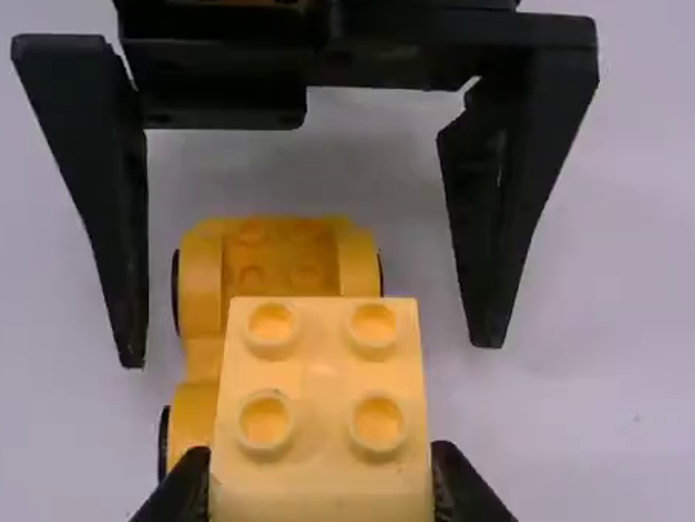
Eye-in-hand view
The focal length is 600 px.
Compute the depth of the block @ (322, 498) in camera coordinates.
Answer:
about 3.2 in
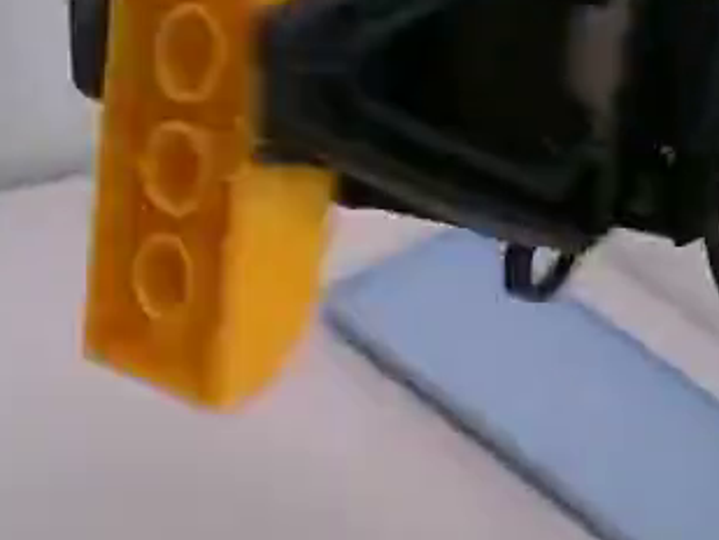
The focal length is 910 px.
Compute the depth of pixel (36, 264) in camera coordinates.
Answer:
about 20.0 in
